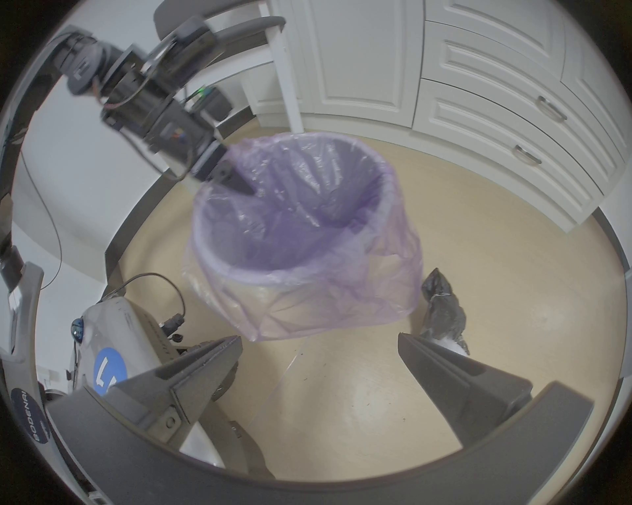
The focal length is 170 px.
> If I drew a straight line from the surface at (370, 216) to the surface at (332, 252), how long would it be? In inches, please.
1.8 inches.
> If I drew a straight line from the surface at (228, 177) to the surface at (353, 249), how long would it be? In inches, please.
6.1 inches.
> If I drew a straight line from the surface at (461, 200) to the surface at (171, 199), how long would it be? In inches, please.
46.9 inches.
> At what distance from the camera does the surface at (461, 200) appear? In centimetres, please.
40.1 centimetres.
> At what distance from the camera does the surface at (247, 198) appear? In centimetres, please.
22.7 centimetres.
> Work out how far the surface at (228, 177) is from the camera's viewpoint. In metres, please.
0.168 metres.
